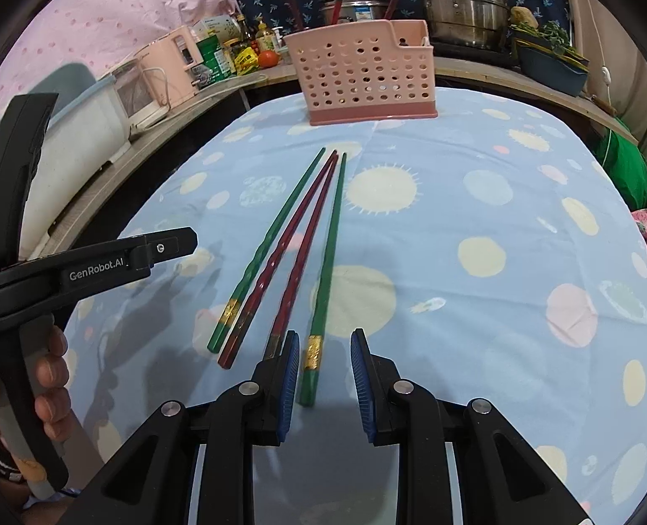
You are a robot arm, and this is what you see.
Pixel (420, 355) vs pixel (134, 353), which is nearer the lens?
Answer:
pixel (420, 355)
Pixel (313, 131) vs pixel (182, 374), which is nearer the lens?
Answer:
pixel (182, 374)
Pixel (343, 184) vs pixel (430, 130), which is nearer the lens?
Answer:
pixel (343, 184)
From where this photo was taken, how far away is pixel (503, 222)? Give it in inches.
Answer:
6.4
